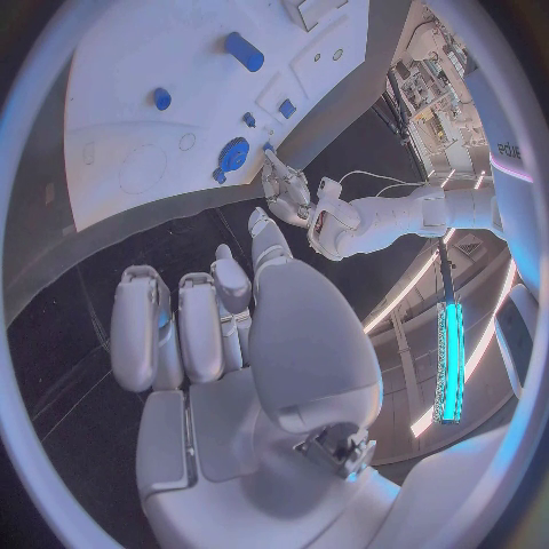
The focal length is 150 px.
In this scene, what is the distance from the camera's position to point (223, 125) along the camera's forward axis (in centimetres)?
17.4

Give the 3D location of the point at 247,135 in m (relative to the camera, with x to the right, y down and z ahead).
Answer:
(-0.038, -0.199, 0.232)

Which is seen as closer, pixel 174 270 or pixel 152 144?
pixel 152 144

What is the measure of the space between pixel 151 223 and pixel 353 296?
1.276 metres

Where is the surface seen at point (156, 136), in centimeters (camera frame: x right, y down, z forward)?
(-12.1, -11.8, 11.3)

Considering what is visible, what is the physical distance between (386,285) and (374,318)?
115.5 centimetres

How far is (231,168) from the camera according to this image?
0.253 meters

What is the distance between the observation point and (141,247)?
58.7 cm

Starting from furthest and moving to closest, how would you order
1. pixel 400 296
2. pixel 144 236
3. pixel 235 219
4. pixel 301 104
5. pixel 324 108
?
pixel 400 296 → pixel 235 219 → pixel 144 236 → pixel 324 108 → pixel 301 104

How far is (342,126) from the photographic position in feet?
1.540

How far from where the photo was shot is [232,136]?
209 mm

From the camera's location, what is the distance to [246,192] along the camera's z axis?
46.5cm

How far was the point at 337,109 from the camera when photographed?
0.324 meters

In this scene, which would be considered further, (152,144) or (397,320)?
(397,320)

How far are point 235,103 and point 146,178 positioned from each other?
139 millimetres

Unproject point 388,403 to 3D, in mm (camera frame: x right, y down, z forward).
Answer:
(2010, 1743, 1780)

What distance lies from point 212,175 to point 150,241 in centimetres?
60.3

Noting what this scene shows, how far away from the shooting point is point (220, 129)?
0.178 m

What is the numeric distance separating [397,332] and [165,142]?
2.993 m

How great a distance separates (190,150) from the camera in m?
0.170

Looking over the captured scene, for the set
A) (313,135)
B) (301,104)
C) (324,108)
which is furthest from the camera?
(313,135)

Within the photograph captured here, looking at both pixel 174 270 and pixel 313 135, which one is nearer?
pixel 313 135
